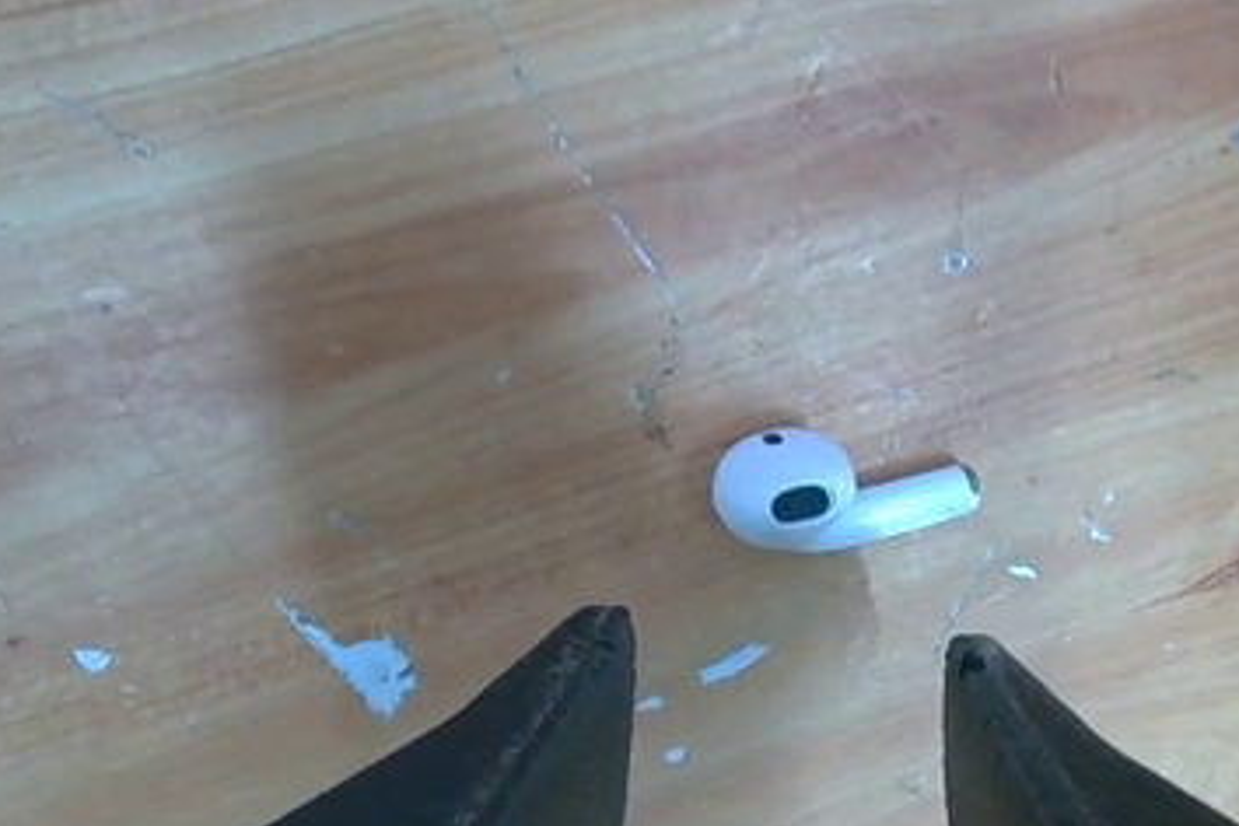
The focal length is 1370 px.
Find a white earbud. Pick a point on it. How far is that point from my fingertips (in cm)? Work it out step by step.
Where the fingertips would meet: at (777, 655), depth ≈ 14.9 cm
White earbud: at (789, 491), depth ≈ 15.8 cm
Forward = object depth − fingertip depth = 15.8 − 14.9 = 0.9 cm
Right of the fingertips ≈ 0.1 cm
Down from the fingertips ≈ -1.8 cm
Total distance = √(forward² + right² + down²) = √(0.9² + 0.1² + (-1.8)²) = 2.0 cm
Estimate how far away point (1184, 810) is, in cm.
9.3
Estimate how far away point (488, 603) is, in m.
0.15
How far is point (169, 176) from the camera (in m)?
0.13
